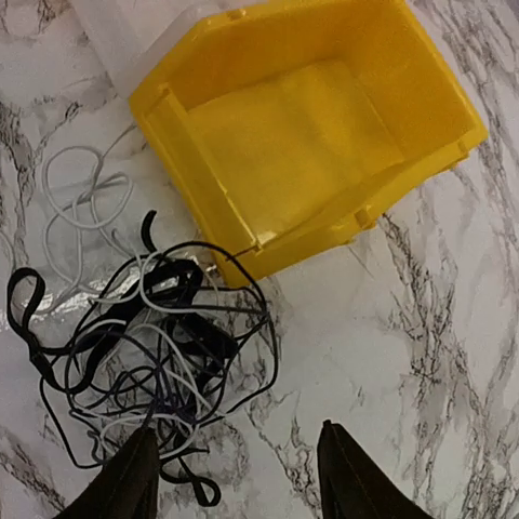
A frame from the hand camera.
The yellow bin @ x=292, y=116 — left of the gripper or not? Reply YES or NO. NO.
Suppose you drive the end effector forward by 30 centimetres. Would you still come up short of the yellow bin? Reply YES or NO. NO.
Up or down, in the image from the gripper's camera, to point the fingers at the yellow bin? Up.
